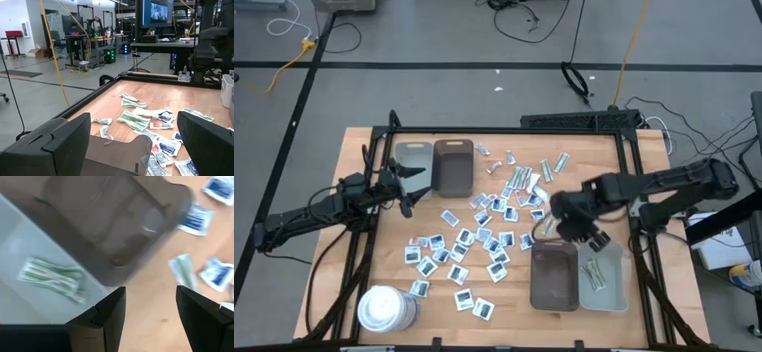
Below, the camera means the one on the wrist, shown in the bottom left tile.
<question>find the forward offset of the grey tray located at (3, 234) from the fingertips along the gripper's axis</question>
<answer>14.4 centimeters more.</answer>
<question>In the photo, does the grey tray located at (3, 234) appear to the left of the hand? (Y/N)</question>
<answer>Y</answer>
